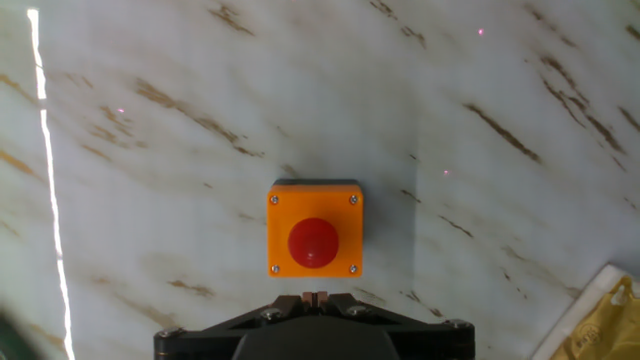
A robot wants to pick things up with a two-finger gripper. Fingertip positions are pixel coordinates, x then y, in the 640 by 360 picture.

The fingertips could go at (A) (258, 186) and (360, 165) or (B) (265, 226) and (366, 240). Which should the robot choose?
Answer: B

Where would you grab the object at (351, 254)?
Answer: [[264, 225], [367, 225]]

